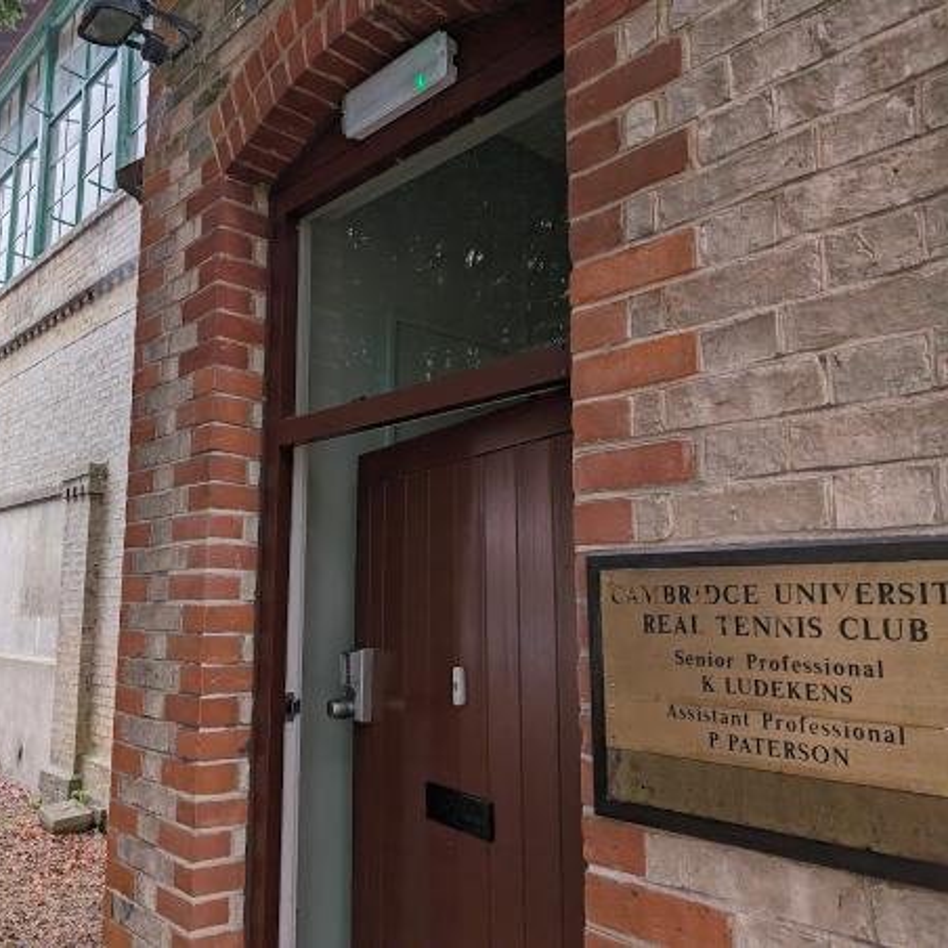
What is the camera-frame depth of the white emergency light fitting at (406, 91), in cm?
237.9
